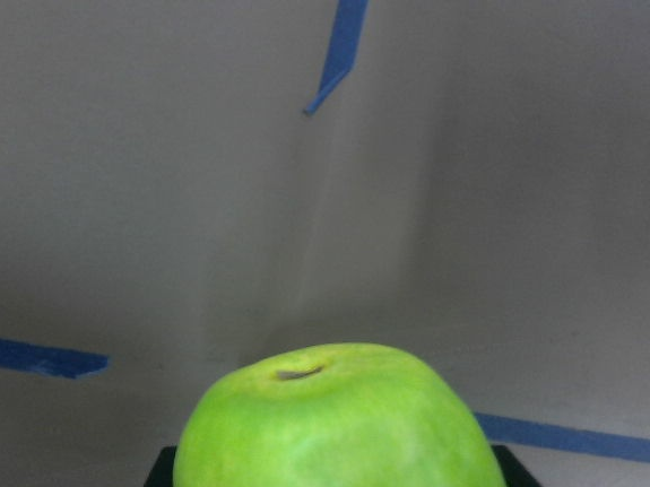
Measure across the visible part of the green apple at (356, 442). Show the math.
Physical size ≈ 8.6 cm
Opposite edges: (179, 442), (488, 442)
Size in the image = 488 - 179 = 309 px
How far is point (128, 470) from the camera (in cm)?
18.6
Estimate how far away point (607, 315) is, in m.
0.202
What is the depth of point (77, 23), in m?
0.165
